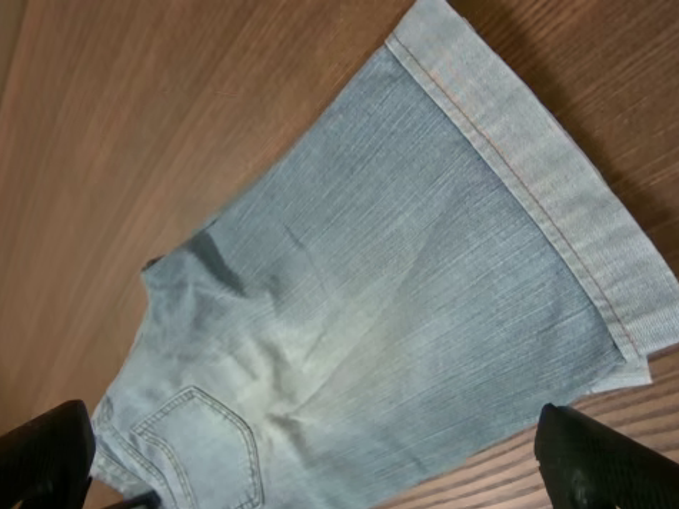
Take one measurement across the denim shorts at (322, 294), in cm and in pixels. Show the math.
Physical span ≈ 22.8 cm
Endpoints: (235, 201), (472, 452)
Span in the image = √((472 - 235)² + (452 - 201)²) = 345 px
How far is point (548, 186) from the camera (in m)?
0.222
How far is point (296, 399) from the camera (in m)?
0.346
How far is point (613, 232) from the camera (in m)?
0.209
